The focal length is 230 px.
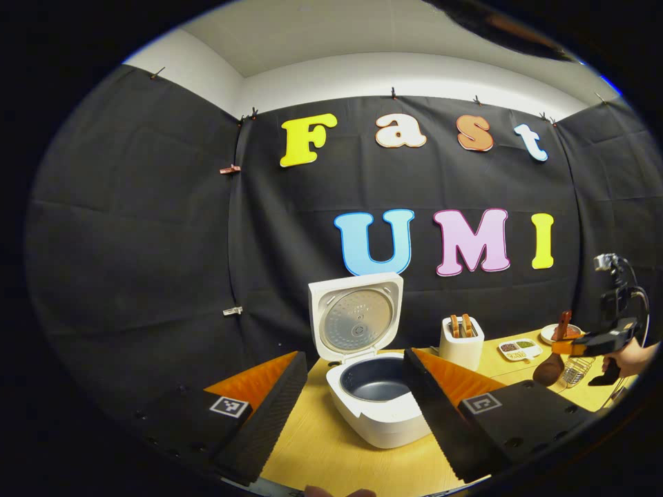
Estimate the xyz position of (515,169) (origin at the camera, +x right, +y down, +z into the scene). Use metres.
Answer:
(0.835, -0.427, 0.694)

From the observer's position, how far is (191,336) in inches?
25.64

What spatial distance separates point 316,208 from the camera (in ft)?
3.127

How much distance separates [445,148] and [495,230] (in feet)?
1.564

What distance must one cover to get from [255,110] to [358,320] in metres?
1.447

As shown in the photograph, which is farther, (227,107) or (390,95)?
(227,107)

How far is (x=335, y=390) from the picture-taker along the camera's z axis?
386 mm

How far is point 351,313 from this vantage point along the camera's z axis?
490 millimetres

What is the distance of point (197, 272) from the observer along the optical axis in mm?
758

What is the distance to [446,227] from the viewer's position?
2.688ft

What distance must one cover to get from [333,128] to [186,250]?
35.69 inches

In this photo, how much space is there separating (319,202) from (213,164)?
1.835 ft

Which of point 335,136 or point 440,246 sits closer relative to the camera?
point 440,246

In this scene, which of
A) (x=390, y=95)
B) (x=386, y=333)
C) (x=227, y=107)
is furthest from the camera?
(x=227, y=107)

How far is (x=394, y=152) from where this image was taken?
0.883m

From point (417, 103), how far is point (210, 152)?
41.35 inches

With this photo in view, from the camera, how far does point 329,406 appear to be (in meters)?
0.460

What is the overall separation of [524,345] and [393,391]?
1.885 feet

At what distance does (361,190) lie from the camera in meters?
0.911

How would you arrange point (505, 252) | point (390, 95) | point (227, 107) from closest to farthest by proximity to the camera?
point (505, 252), point (390, 95), point (227, 107)

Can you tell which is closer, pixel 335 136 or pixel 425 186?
pixel 425 186

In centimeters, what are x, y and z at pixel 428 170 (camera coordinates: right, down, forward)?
(41.4, -39.1, 84.0)

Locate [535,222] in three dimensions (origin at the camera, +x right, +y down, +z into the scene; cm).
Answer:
(90.6, -14.1, 66.9)
